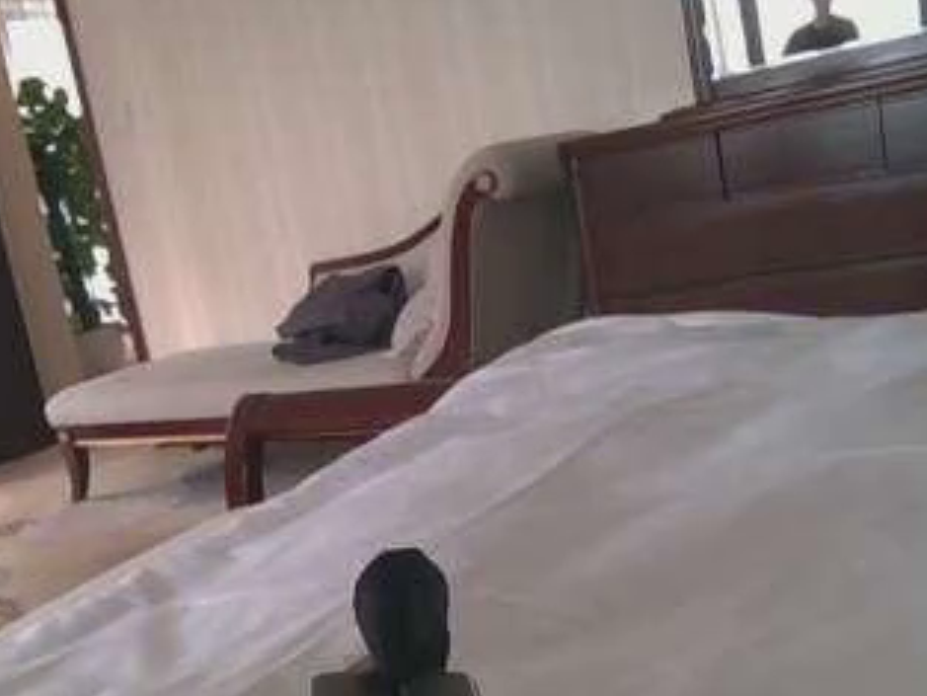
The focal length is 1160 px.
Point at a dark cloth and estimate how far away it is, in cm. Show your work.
Position in the image: (347, 315)
Edges: (278, 329), (400, 304)
Apparent span = √((400 − 278)² + (329 − 304)²) = 125 px
Physical span ≈ 38.8 cm
Distance = focal length × physical span ÷ apparent span = 1160 × 38.8 ÷ 125 = 360.1 cm
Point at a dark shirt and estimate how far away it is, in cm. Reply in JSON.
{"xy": [821, 34], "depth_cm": 296.6}
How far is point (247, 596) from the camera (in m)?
0.777
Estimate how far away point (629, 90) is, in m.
3.329
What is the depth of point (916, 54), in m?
2.853
